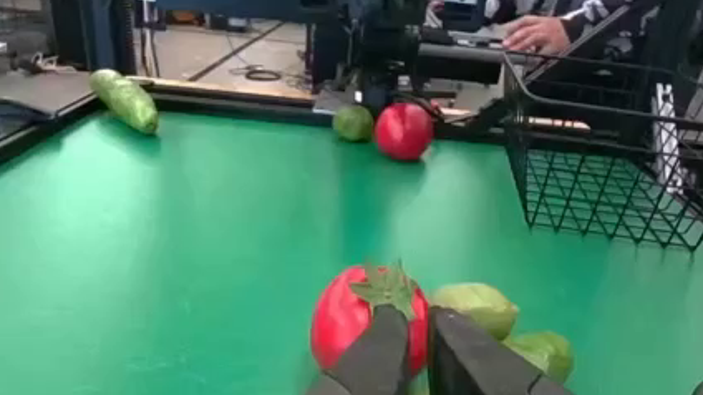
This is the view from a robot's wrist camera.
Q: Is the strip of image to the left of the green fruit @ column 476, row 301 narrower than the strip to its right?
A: no
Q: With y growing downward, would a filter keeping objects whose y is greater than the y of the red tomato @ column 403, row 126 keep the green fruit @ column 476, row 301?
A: yes
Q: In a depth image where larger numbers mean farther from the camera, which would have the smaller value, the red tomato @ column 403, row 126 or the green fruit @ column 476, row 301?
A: the green fruit
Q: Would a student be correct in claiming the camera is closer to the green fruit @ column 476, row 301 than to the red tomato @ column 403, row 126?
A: yes
